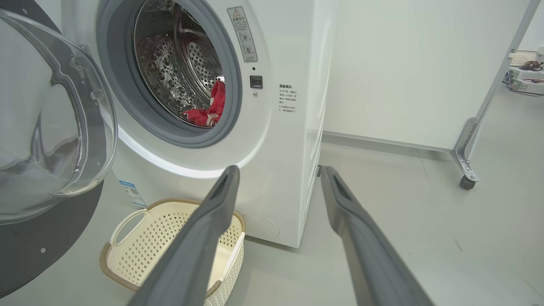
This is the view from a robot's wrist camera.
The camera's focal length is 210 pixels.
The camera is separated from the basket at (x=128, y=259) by 0.458 m.
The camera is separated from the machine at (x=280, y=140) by 0.367 m.
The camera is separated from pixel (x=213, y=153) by 0.459 m.
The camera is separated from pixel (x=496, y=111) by 1.294 m.
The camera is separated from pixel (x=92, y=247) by 0.565 m.
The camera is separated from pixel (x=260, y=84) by 0.338 m.
